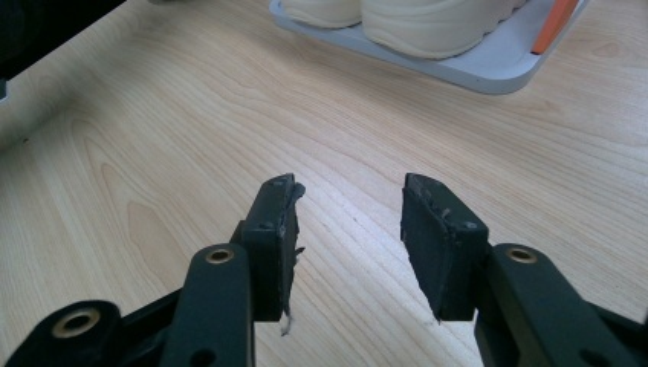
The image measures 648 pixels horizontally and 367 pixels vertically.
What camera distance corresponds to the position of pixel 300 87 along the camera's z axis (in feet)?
0.855

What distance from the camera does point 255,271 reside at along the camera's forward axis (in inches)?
2.99

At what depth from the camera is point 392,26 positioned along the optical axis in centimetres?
20.9

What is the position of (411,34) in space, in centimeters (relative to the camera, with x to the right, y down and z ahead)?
(5.6, -9.3, 20.5)

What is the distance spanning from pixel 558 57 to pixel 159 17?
408 millimetres

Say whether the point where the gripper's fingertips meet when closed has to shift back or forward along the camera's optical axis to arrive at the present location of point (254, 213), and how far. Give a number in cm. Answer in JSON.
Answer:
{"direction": "back", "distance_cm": 3.0}

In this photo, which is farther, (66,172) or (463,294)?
(66,172)

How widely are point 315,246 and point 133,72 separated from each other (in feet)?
0.943

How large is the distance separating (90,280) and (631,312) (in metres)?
0.289

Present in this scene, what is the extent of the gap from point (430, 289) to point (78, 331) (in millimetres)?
75

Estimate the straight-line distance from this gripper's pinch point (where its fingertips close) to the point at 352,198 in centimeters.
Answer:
8.5

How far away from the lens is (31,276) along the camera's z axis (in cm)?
22.9

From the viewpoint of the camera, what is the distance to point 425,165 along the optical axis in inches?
7.71

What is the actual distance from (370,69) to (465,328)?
7.31 inches

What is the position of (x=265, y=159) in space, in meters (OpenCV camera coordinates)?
(-0.040, -0.017, 0.230)

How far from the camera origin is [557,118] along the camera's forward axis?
0.624ft

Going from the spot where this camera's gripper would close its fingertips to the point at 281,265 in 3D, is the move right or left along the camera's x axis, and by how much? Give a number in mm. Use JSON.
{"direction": "left", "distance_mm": 18}

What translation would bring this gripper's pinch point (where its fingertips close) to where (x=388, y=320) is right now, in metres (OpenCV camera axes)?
(0.023, 0.056, 0.045)

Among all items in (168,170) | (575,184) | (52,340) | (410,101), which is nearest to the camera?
(52,340)

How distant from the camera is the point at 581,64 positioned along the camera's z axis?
0.206 metres

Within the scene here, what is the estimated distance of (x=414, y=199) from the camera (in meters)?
0.095

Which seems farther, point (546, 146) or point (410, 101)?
point (410, 101)

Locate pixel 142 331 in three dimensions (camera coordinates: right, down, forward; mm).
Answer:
(-35, 28, 63)

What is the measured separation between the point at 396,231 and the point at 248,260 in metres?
0.123

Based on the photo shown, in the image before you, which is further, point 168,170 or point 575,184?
point 168,170

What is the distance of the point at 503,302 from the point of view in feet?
0.204

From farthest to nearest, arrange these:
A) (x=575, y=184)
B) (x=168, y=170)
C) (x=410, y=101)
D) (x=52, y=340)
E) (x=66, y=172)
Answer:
(x=66, y=172)
(x=168, y=170)
(x=410, y=101)
(x=575, y=184)
(x=52, y=340)
